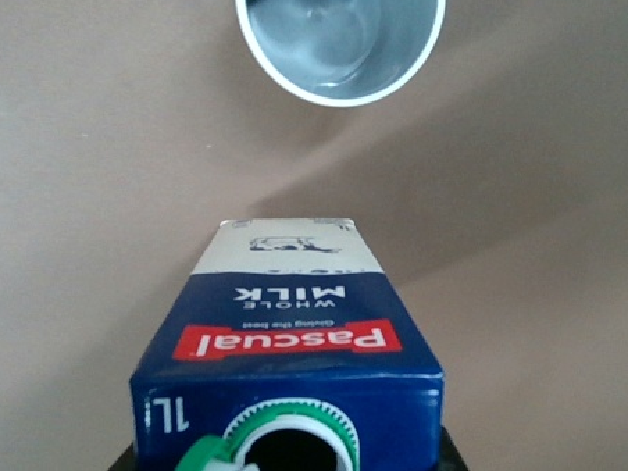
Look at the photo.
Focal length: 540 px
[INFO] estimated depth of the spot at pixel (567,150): 34 centimeters
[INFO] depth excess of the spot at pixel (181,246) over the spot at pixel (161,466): 21 centimeters
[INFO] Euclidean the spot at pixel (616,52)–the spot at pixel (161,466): 34 centimeters
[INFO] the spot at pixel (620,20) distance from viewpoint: 32 centimeters
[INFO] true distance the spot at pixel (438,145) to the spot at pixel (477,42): 6 centimeters
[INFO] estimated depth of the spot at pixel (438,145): 33 centimeters
